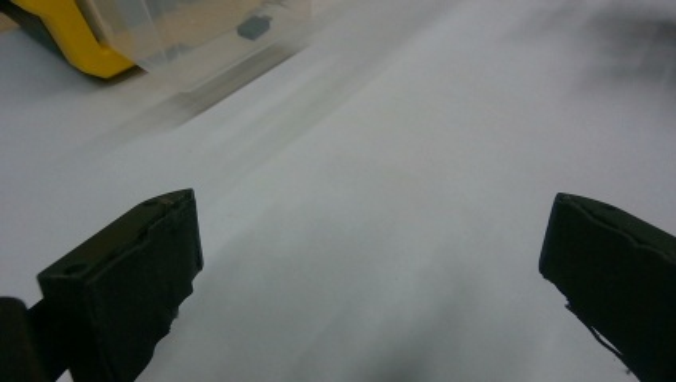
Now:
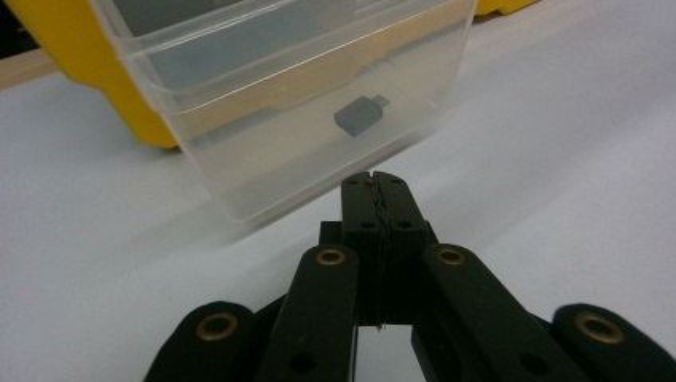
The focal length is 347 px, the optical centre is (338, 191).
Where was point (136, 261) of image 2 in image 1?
[105, 149]
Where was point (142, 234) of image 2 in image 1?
[103, 134]
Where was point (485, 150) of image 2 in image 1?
[342, 51]
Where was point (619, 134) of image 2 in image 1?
[419, 33]
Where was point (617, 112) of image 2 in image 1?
[417, 23]
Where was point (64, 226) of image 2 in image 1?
[27, 143]
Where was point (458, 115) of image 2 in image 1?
[321, 35]
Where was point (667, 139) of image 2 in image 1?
[444, 32]
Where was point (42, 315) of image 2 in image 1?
[36, 192]
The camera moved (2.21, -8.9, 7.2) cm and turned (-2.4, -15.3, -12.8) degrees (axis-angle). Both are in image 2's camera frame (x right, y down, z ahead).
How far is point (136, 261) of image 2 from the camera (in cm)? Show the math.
Same point in image 1: (105, 149)
Lens distortion: small
With the camera's turn undone = (105, 149) rotated by (2.4, 15.3, 12.8) degrees = (234, 105)
Disparity in y = 105 - 261 = -156 px
Pixels from centre = 105 - 191 = -86 px
Depth = (focal length * move down - pixels from centre * move ahead) / disparity = (347 * (-8.9) - (-86) * 7.2) / (-156) = (-3088.3 - (-619.2)) / (-156) = -2469.1 / (-156) = 15.8 cm
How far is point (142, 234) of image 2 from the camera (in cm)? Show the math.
Same point in image 1: (103, 134)
Lens distortion: small
With the camera's turn undone = (103, 134) rotated by (2.4, 15.3, 12.8) degrees = (235, 91)
Disparity in y = 91 - 234 = -143 px
Pixels from centre = 91 - 191 = -100 px
Depth = (focal length * move down - pixels from centre * move ahead) / disparity = (347 * (-8.9) - (-100) * 7.2) / (-143) = (-3088.3 - (-720)) / (-143) = -2368.3 / (-143) = 16.6 cm
